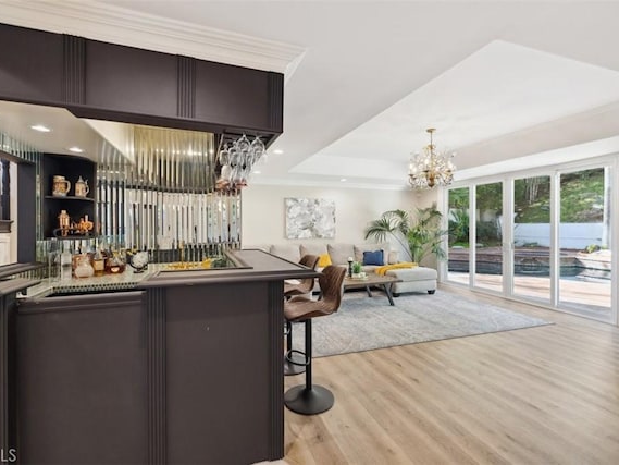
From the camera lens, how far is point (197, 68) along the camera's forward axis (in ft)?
5.68

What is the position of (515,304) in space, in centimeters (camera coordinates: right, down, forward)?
(353, 123, 521)

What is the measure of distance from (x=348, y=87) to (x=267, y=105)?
74 cm

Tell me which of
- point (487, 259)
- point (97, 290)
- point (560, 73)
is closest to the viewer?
point (97, 290)

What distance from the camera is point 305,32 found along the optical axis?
1.63m

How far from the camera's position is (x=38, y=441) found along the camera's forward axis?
140cm

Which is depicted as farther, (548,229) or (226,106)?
(548,229)

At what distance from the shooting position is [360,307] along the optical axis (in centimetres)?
489

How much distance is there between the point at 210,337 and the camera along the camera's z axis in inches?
63.2

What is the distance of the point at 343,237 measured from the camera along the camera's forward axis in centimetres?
722

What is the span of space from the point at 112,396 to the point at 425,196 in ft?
24.0

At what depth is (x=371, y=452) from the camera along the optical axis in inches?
70.5

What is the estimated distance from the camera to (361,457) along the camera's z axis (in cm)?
175

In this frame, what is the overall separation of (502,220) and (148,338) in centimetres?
616

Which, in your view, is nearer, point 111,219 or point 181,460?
point 181,460

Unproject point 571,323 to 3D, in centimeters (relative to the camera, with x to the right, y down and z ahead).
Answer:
(358, 125, 416)

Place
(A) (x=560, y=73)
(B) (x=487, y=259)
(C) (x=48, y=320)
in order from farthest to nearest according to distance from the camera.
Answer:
(B) (x=487, y=259), (A) (x=560, y=73), (C) (x=48, y=320)

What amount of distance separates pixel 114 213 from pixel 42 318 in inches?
73.4

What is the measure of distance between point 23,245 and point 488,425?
12.7 feet

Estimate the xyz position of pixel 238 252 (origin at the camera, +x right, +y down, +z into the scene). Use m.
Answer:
(-0.74, 0.20, 3.14)

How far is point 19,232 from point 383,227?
6.32m

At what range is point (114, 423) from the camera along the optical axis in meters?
1.48

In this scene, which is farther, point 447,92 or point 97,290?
point 447,92
